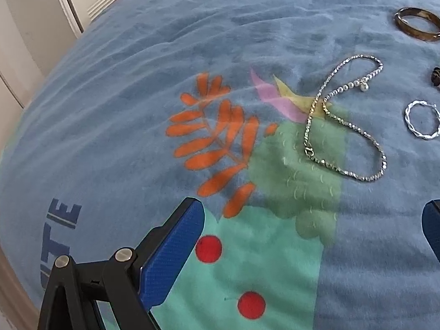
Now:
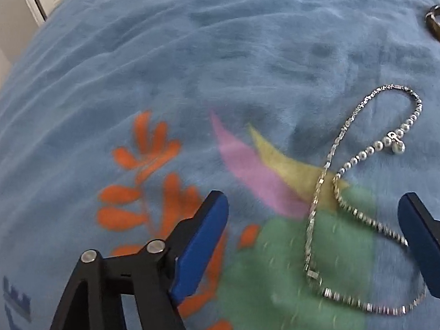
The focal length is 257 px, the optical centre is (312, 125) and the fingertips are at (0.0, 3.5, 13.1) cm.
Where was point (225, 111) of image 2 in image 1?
[259, 68]
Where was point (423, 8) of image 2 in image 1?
[393, 10]
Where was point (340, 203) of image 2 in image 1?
[326, 113]
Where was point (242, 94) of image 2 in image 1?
[269, 59]
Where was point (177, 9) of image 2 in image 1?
[221, 15]
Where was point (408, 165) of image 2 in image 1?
[371, 97]
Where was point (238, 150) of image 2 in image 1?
[266, 87]
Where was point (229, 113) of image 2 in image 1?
[261, 69]
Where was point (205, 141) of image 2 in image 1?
[246, 85]
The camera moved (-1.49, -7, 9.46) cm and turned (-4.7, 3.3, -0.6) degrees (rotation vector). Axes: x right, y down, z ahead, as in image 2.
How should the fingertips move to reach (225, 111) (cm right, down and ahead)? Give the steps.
Same point in image 1: (259, 68)
Lens distortion: small
With the camera's turn undone = (259, 68) rotated by (4.7, -3.3, 0.6) degrees = (243, 44)
Shift in y = 44 - 111 = -67 px
Pixels from centre = 44 - 125 = -81 px
Depth = (focal length × move down - pixels from centre × move ahead) / shift = (257 × (-7) - (-81) × 9.46) / (-67) = (-1799 - (-766.26)) / (-67) = -1032.74 / (-67) = 15.4 cm
Right of the camera ≈ -5.4 cm
Down from the camera ≈ -0.9 cm
From the fingertips = (right, down, depth) - fingertips = (-5.4, -0.9, 15.4) - (0.0, 3.5, 13.1) = (-5.4, -4.4, 2.3) cm
Between the fingers? no
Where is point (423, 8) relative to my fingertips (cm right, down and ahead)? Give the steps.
Same point in image 1: (393, 10)
Lens distortion: too large to triangulate
Estimated depth ≈ 22.9 cm
Right of the camera ≈ 11.5 cm
Down from the camera ≈ -12.2 cm
From the fingertips = (right, down, depth) - fingertips = (11.5, -12.2, 22.9) - (0.0, 3.5, 13.1) = (11.5, -15.7, 9.8) cm
Between the fingers? no
